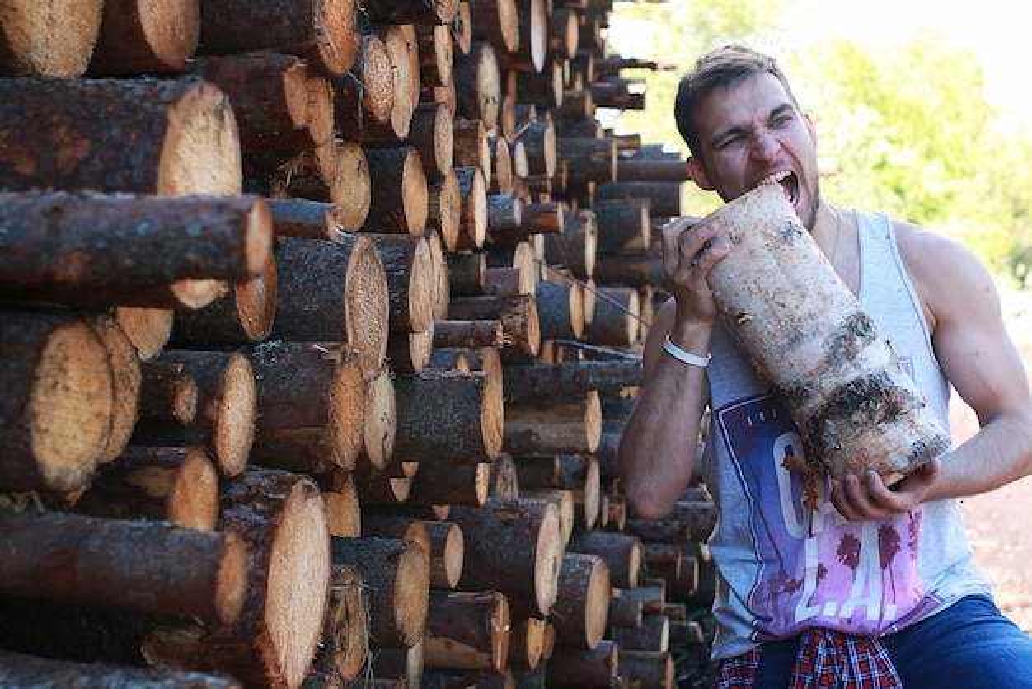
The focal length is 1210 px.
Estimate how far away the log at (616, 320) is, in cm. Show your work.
Endpoints: (613, 287), (613, 346)
Actual size ≈ 22.2 cm
Size in pixels = 346 - 287 = 59 px
Depth = focal length · actual size / size in pixels = 1210 · 22.2 / 59 = 455.3 cm
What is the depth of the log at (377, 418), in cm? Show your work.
Endpoints: (385, 365), (379, 470)
Actual size ≈ 22.3 cm
Size in pixels = √((385 - 379)² + (470 - 365)²) = 105 px
Depth = focal length · actual size / size in pixels = 1210 · 22.3 / 105 = 257.0 cm
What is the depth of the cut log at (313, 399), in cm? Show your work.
Endpoints: (308, 342), (308, 473)
Actual size ≈ 22.9 cm
Size in pixels = 473 - 342 = 131 px
Depth = focal length · actual size / size in pixels = 1210 · 22.9 / 131 = 211.5 cm
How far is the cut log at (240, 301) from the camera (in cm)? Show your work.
Endpoints: (170, 345), (277, 280)
Actual size ≈ 21.4 cm
Size in pixels = √((277 - 170)² + (345 - 280)²) = 125 px
Depth = focal length · actual size / size in pixels = 1210 · 21.4 / 125 = 207.2 cm
